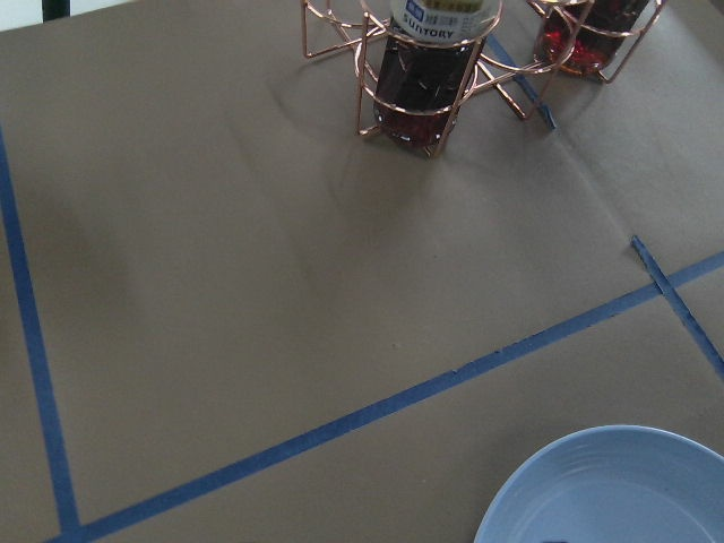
The point at (671, 137) sits 0.406 m from the camera.
The point at (214, 336) sits 0.312 m from the camera.
The point at (342, 197) sits 0.359 m from the camera.
